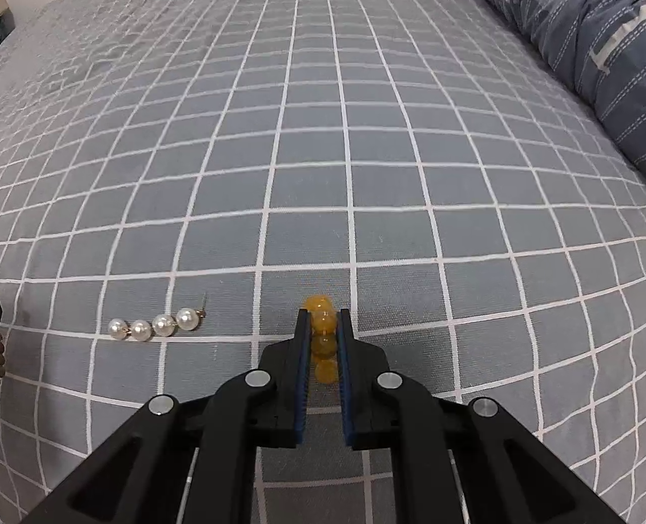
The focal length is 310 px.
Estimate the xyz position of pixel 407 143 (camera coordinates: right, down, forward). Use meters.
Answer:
(0.060, -0.084, 0.204)

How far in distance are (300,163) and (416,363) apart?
13.9 centimetres

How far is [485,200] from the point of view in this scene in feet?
0.595

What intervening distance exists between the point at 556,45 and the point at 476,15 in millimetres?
184

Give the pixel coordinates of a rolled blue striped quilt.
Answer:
(620, 42)

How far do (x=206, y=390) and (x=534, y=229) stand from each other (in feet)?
0.707

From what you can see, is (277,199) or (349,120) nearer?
(277,199)

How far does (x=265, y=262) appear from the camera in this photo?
0.162 meters

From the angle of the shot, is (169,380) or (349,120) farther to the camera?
(349,120)

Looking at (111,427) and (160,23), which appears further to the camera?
(160,23)

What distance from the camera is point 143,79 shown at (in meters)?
0.255

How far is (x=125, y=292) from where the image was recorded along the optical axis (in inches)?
5.95

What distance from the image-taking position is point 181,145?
8.03 inches

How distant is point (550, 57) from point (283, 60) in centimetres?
38.2

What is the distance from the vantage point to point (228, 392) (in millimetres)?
67

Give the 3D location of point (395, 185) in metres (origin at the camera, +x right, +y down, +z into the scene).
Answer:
(0.045, -0.047, 0.186)

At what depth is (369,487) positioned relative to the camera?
11.5cm

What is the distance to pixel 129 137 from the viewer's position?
0.211 meters
